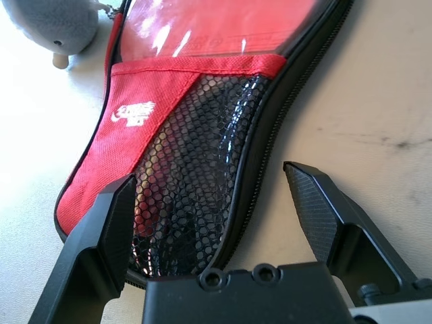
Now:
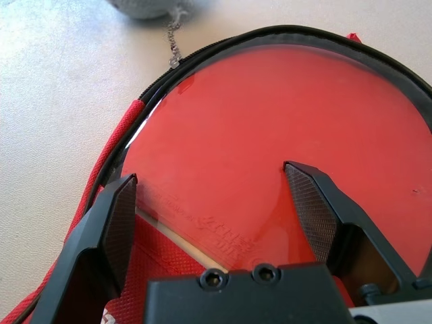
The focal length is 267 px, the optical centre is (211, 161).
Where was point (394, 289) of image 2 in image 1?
on the gripper
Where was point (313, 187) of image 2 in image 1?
on the gripper
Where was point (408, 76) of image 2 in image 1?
out of view
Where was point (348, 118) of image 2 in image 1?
out of view
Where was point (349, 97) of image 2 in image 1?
out of view
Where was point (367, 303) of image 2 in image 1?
on the gripper
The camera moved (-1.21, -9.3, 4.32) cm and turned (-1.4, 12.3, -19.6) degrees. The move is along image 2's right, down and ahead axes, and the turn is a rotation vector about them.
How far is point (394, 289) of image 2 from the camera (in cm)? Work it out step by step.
In image 1: it moves with the camera, so can't triangulate
Estimated depth ≈ 6.4 cm
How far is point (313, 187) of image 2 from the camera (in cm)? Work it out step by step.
In image 1: it moves with the camera, so can't triangulate
Estimated depth ≈ 9.9 cm
